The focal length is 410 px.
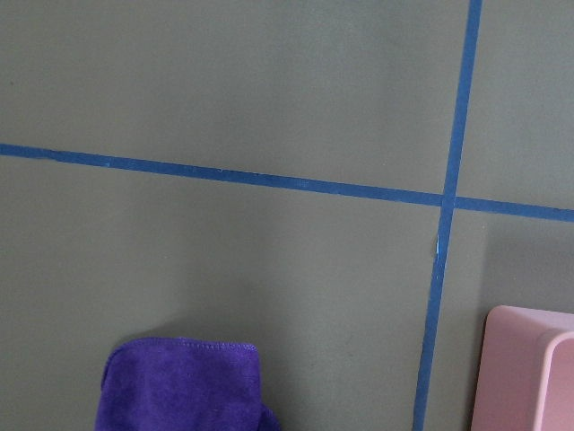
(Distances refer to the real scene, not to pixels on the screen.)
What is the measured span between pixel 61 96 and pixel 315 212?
0.238 metres

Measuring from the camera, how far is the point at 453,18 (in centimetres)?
33.7

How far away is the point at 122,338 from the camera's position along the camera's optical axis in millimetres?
361

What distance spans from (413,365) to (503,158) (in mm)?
188

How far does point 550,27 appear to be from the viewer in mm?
334

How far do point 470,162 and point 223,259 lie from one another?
0.724 feet

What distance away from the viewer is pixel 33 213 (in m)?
0.358

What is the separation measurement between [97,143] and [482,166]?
323 mm

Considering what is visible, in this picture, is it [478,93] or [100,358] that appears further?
[100,358]

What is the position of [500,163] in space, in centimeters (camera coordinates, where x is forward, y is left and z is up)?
(34.0, -17.5, 4.1)

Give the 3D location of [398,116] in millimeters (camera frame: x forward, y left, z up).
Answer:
(342, -91, 81)

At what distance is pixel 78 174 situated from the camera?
355mm

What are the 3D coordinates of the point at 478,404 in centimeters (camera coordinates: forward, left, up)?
(33.5, -15.4, -15.4)

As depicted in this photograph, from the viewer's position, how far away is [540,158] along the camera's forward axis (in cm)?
33.9

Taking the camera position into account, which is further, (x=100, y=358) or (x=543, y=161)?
(x=100, y=358)

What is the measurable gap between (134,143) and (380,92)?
0.211m

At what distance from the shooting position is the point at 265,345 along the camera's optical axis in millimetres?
356

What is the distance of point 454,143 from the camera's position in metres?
0.341

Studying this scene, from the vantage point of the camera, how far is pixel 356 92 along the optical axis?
343mm

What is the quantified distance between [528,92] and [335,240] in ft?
0.648
